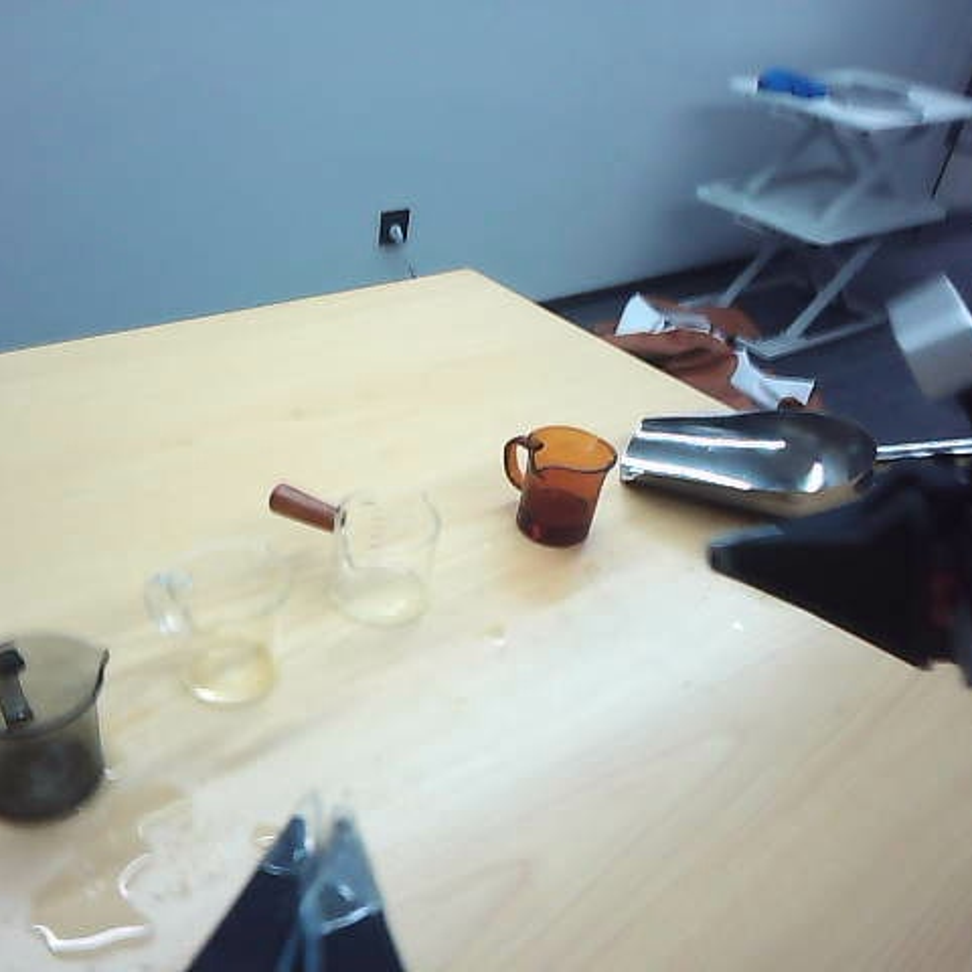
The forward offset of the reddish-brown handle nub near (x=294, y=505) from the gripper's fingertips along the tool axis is 15.8in.
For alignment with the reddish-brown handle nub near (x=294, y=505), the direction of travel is left.
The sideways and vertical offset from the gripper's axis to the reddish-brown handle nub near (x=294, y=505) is 2.3in to the left and 7.5in down.
